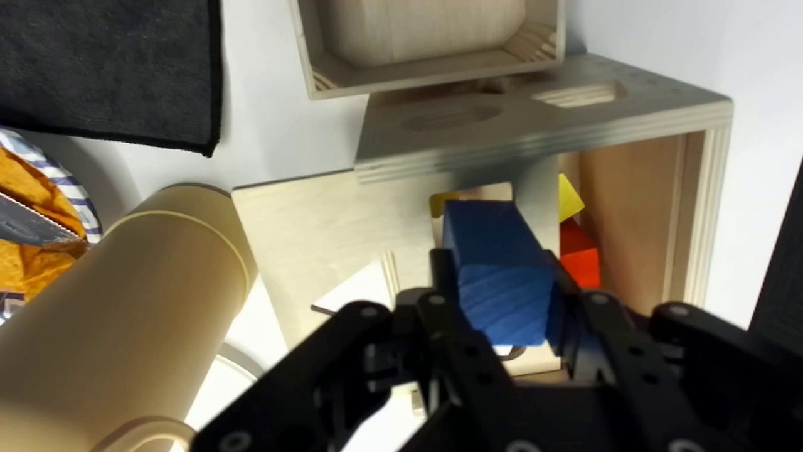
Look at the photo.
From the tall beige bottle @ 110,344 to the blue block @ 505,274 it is 16.6 centimeters.
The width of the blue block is 3.0 centimeters.
